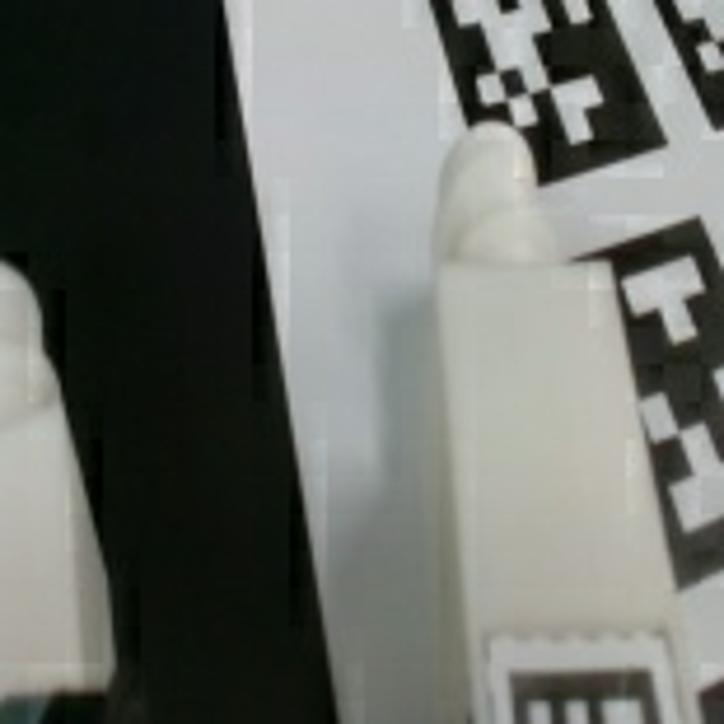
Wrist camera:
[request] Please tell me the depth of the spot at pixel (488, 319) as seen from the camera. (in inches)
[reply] 4.6
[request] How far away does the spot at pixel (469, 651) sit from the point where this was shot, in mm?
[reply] 97
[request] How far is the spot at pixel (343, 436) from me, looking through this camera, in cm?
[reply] 14.4
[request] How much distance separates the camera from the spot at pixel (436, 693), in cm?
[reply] 12.6
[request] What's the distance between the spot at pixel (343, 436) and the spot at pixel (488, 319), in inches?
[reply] 1.5
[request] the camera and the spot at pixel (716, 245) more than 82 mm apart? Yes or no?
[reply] Yes
